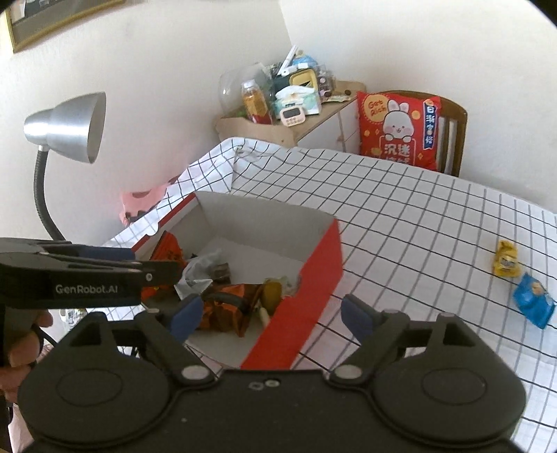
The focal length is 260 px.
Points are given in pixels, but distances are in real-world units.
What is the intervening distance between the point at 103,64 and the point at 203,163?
464 mm

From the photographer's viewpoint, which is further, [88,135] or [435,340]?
[88,135]

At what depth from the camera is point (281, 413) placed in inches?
1.74

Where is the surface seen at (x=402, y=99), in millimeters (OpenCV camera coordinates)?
(510, -541, 823)

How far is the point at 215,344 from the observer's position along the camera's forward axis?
0.336m

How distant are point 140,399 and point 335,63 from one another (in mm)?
1302

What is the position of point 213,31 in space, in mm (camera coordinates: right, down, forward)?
(-222, -765, 718)

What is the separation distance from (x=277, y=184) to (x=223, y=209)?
7.88 inches

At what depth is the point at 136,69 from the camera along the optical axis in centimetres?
59.4

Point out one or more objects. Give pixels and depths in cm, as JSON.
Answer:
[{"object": "red box", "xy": [306, 278], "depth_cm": 27.2}]

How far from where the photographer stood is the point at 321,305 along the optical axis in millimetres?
327

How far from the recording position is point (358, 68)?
3.077ft

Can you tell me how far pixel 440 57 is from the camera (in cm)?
66.5

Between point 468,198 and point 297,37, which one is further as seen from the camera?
point 297,37

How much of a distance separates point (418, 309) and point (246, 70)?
0.879 metres

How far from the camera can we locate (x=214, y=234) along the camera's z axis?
50.7cm

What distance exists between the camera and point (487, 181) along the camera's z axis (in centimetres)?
84.7

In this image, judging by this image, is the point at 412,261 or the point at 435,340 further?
the point at 412,261
